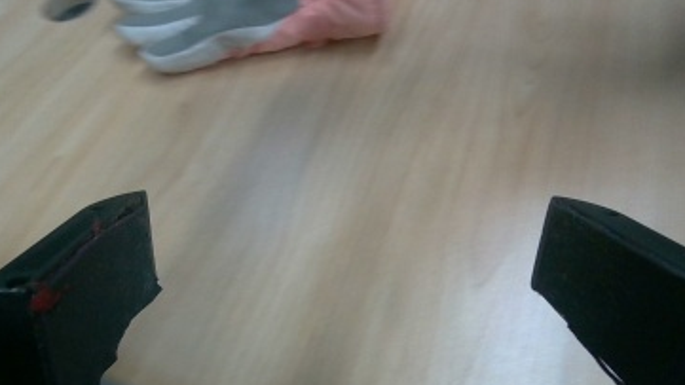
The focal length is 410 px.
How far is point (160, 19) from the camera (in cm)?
31.0
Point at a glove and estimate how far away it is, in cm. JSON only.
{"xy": [209, 16], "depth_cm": 29.8}
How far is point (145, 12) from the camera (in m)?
0.32
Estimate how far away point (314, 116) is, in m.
0.29
